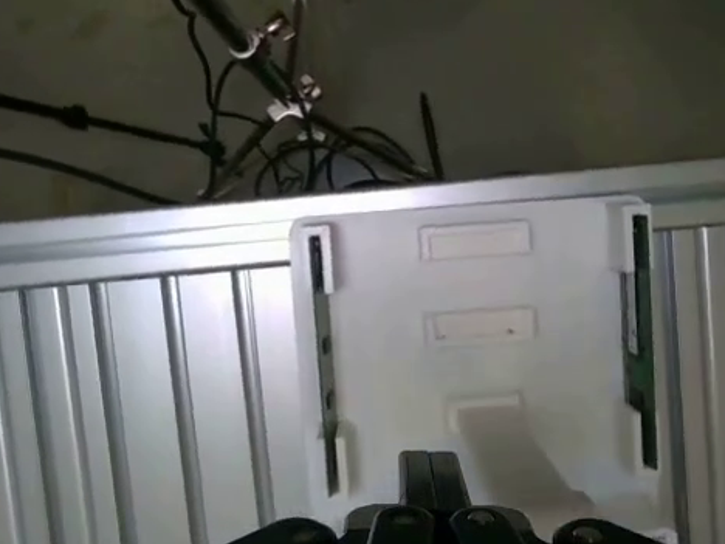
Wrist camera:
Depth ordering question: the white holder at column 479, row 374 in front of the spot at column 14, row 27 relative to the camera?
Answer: Yes
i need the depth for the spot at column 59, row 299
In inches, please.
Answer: It's roughly 13.5 inches from the lens.
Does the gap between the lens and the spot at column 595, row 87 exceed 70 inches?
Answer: No
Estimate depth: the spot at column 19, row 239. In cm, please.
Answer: I'd estimate 33.9 centimeters.
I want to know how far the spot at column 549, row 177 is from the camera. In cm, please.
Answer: I'd say 33.4 centimeters.
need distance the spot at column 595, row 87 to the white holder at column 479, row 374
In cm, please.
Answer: Around 99.0 centimeters, point to point.
